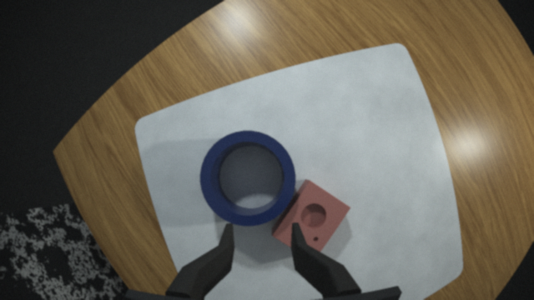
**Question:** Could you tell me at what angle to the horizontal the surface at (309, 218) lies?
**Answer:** approx. 0 deg

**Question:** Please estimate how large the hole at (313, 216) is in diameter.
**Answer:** approx. 2.9 centimeters

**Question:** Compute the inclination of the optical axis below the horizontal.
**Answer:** approx. 85 deg

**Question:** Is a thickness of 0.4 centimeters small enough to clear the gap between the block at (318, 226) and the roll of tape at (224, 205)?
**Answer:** yes

